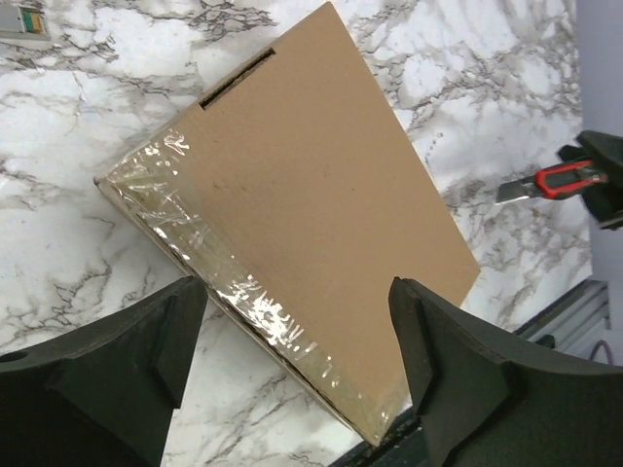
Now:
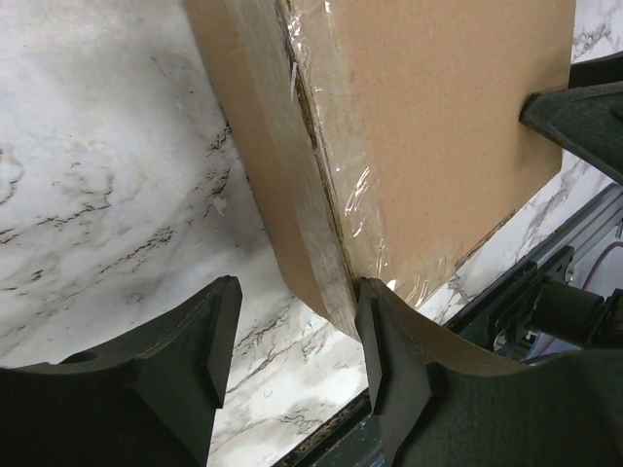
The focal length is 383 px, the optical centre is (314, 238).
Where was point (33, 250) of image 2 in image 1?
hidden
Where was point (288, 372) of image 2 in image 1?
[295, 416]
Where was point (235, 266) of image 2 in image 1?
hidden
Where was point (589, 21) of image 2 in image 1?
[517, 166]
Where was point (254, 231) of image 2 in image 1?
hidden
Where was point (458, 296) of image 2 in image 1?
hidden
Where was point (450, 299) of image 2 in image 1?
hidden
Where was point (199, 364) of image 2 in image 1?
on the gripper
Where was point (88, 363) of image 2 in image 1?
on the gripper
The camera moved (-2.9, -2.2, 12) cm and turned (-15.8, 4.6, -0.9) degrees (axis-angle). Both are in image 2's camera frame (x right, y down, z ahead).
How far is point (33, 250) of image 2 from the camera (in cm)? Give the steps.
Match in image 1: hidden, so can't triangulate
Estimated depth ≈ 12.9 cm
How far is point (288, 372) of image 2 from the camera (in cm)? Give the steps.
Match in image 1: (295, 416)
Lens distortion: small
Corrected for the turn = (295, 416) rotated by (15.8, -4.6, 0.9) degrees = (265, 300)
Shift in y = 300 - 372 = -72 px
Pixels from centre = 300 - 238 = 62 px
Depth = (focal length · move down - pixels from centre · move ahead) / shift = (383 · (-2.2) - 62 · 12) / (-72) = (-842.6 - 744) / (-72) = -1586.6 / (-72) = 22.0 cm
